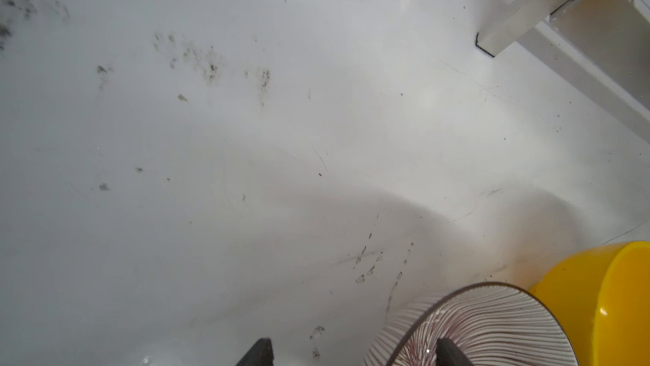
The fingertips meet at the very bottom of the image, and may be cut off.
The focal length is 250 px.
Please say if the patterned bowl located at (510, 336) is on the left or right of the tool.
=> Right.
Given the gripper's current pointing direction, how far ahead of the fingertips is the patterned bowl located at (510, 336)?
=> 3.0 centimetres.
